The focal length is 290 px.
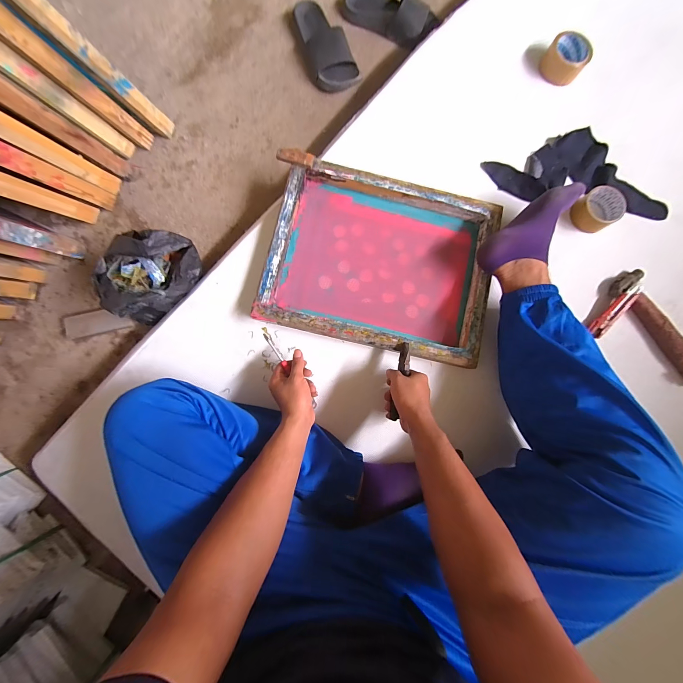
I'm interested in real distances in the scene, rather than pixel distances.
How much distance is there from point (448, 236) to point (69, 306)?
2.827 ft

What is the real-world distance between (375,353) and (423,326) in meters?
0.118

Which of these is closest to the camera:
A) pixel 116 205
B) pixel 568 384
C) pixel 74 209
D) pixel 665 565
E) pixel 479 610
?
pixel 479 610

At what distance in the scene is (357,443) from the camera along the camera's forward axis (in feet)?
1.912

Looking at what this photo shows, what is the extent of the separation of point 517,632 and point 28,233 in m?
0.934

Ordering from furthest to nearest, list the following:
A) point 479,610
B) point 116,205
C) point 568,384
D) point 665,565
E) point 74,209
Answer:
point 116,205 > point 74,209 > point 568,384 > point 665,565 > point 479,610

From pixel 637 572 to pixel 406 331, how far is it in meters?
0.461

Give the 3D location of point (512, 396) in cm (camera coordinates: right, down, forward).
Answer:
(31.5, 10.1, 54.1)

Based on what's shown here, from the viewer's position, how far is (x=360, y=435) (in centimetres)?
58.7

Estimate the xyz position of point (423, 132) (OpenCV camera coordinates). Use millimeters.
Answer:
(189, -484, 681)

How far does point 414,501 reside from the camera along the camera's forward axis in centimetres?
49.1

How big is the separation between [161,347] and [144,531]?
1.053 feet

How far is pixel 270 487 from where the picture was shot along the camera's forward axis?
41.2 cm

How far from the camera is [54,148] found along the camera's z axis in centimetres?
54.4

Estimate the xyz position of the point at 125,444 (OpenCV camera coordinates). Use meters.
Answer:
(-0.306, 0.146, 0.417)

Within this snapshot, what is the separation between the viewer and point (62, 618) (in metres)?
0.550

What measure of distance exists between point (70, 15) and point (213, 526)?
122.8cm

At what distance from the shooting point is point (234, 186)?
719 mm

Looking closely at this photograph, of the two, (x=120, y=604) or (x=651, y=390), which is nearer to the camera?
(x=120, y=604)

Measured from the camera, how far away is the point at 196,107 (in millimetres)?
741

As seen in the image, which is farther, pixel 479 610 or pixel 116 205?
pixel 116 205

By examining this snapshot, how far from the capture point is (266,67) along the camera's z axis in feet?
2.501

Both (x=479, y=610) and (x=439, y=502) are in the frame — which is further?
(x=439, y=502)
